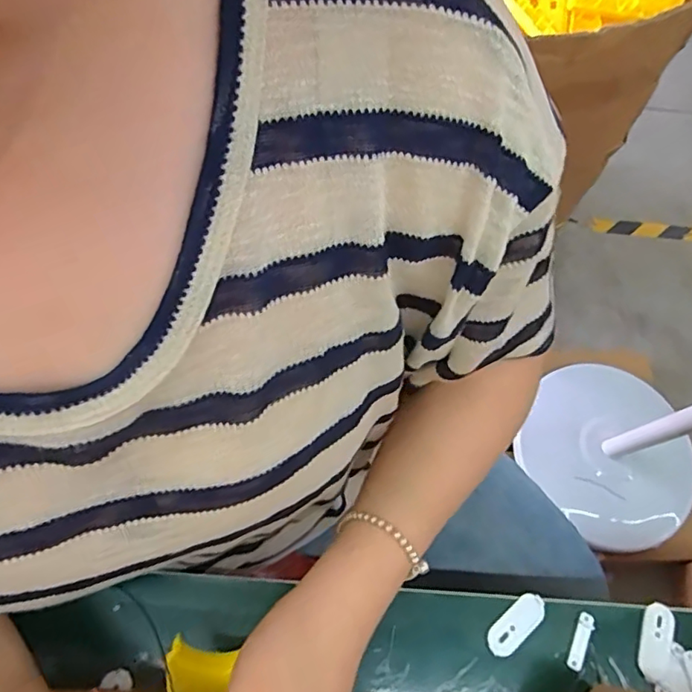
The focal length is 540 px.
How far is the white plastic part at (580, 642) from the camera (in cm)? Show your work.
Edges: (589, 613), (572, 671)
True span ≈ 4.3 cm
Span in the image = √((589 - 572)² + (671 - 613)²) = 60 px
Distance = focal length × true span / span in the image = 540 × 4.3 / 60 = 38.7 cm
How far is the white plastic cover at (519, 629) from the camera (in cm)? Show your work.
Edges: (542, 598), (490, 651)
True span ≈ 5.4 cm
Span in the image = √((542 - 490)² + (651 - 598)²) = 74 px
Distance = focal length × true span / span in the image = 540 × 5.4 / 74 = 39.4 cm
